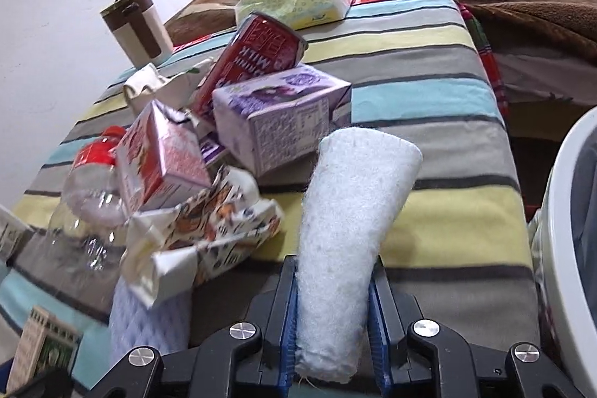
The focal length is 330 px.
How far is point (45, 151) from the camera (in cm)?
93.4
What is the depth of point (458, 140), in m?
0.18
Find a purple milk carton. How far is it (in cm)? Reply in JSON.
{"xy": [273, 119], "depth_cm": 16.6}
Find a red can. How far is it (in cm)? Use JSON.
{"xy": [264, 46], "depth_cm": 20.0}
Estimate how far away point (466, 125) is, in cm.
18.8
